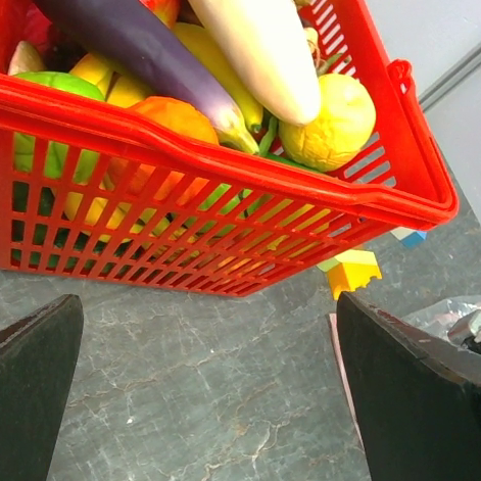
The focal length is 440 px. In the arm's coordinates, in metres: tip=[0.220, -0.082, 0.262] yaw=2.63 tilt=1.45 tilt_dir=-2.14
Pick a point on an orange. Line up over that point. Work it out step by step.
Orange: pixel (165, 111)
Where the gripper would land: (62, 425)
Offset right in the image ≈ -0.003 m
Offset up in the image ≈ 0.143 m
Image right, in the arm's axes = (cos(yaw), sin(yaw)) = (cos(2.63), sin(2.63)) = (-0.872, 0.490)
Image up, in the arm's axes = (-sin(yaw), cos(yaw)) = (-0.490, -0.872)
Move = offset right * image right + offset up * image up = -0.003 * (-0.872, 0.490) + 0.143 * (-0.490, -0.872) = (-0.067, -0.126) m
Target = tip + move = (0.220, -0.082) + (-0.067, -0.126) = (0.153, -0.208) m
Distance to move = sqrt((-0.067)^2 + (-0.126)^2) = 0.143 m
Lined up before the move (within 0.02 m)? 0.143 >= 0.02, so no
